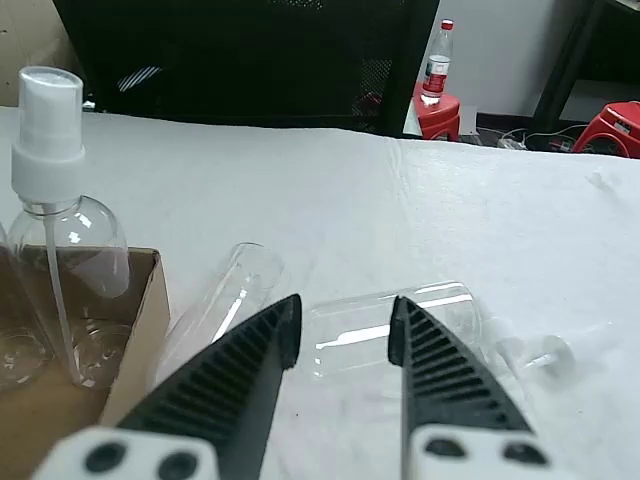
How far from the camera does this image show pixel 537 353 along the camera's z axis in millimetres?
280

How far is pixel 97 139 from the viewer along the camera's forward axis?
416mm

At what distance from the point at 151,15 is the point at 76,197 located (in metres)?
0.45

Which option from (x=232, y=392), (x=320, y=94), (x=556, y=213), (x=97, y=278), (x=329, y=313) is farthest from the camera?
(x=320, y=94)

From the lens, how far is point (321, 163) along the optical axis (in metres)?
0.42

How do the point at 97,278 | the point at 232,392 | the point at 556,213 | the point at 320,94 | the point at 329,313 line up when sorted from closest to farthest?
the point at 232,392, the point at 97,278, the point at 329,313, the point at 556,213, the point at 320,94

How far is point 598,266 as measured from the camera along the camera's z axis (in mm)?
349

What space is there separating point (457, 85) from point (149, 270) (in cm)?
159.1

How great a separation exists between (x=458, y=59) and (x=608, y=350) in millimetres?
1463

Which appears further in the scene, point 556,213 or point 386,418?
point 556,213

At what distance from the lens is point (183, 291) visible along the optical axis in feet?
0.95

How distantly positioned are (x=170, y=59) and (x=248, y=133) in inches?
7.62

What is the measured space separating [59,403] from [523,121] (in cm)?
176.1

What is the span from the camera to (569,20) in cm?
145.0

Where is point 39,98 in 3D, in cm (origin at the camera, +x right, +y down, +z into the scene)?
(-8.8, -4.3, 13.8)

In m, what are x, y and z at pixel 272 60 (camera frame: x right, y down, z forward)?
(-0.066, -0.213, 0.536)

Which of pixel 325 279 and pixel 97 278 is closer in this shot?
pixel 97 278

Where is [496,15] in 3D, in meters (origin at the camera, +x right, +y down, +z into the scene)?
(0.540, -0.723, 1.456)

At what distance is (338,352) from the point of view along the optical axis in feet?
0.87

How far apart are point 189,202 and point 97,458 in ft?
1.00

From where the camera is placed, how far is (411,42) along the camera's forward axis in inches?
19.42

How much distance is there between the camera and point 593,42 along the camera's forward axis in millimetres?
1411
